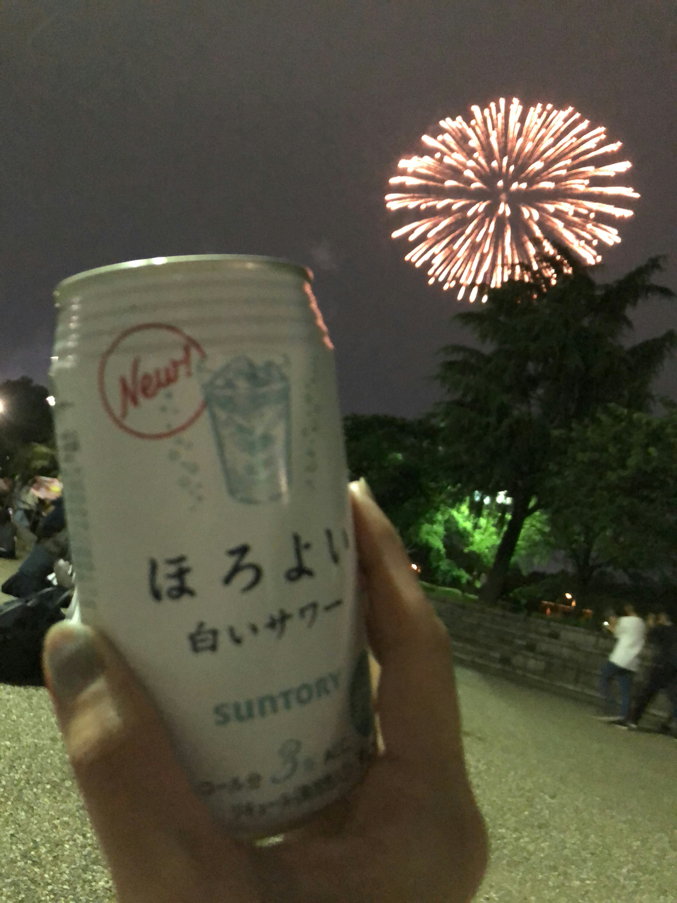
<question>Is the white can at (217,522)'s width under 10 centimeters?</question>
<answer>yes</answer>
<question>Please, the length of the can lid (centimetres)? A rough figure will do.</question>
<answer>roughly 5 centimeters</answer>
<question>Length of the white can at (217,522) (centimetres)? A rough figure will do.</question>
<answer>roughly 12 centimeters</answer>
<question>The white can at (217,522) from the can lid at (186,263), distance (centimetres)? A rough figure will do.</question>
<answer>roughly 6 centimeters</answer>
